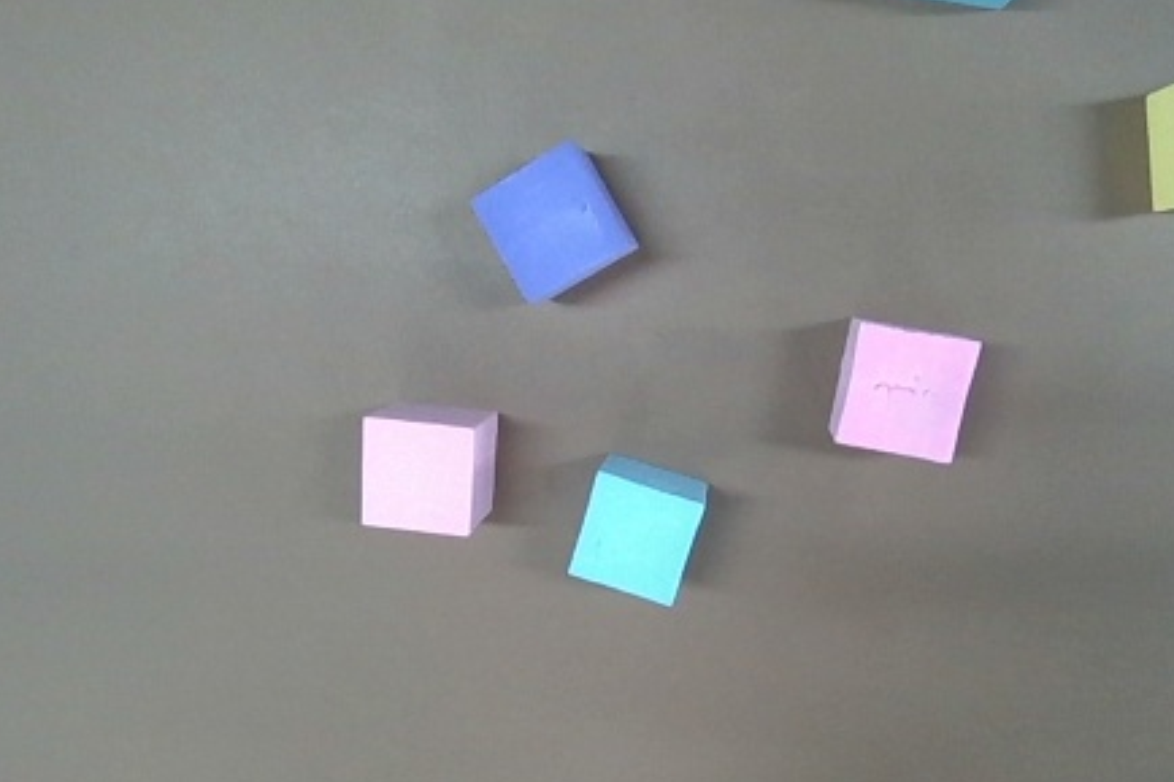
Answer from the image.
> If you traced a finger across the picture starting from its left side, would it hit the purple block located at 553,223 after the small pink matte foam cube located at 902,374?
no
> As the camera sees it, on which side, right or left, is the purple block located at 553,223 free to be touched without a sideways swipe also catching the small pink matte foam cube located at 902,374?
left
